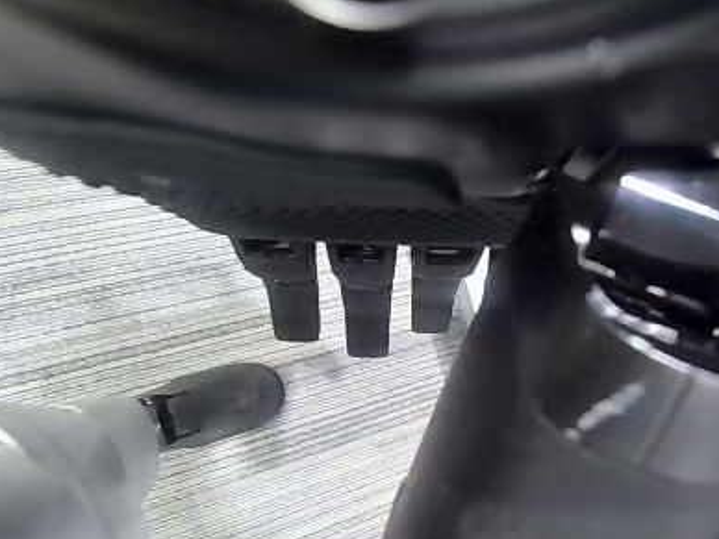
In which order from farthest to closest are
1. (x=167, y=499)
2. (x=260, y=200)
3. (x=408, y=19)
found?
(x=167, y=499), (x=260, y=200), (x=408, y=19)

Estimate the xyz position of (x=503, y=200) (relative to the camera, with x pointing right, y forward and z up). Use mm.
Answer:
(18, 70, 8)

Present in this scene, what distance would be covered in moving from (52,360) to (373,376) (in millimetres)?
314

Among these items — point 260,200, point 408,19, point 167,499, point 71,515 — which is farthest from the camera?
point 167,499

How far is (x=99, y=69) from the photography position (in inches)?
2.35

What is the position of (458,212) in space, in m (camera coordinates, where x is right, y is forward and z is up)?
(0.013, 0.074, 0.007)

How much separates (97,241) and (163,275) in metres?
0.068

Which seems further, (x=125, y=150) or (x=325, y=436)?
(x=325, y=436)

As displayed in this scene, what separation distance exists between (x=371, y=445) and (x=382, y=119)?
1.942 feet

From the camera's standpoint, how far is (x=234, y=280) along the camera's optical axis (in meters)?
0.616

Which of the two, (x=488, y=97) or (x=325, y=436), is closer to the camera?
(x=488, y=97)

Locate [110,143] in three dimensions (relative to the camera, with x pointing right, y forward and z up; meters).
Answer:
(-0.027, 0.067, 0.013)

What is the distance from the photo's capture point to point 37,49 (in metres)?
0.059

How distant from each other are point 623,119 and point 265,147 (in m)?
0.038

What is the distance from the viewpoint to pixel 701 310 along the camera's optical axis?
0.197 feet

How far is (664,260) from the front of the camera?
0.060 m

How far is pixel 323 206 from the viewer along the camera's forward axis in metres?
0.078

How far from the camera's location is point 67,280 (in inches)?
23.29

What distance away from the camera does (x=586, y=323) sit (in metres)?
0.057

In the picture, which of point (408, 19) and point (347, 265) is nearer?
point (408, 19)

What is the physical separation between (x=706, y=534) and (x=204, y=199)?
7.6 centimetres

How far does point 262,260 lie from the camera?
0.391 feet

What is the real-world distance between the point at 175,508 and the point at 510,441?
583 mm
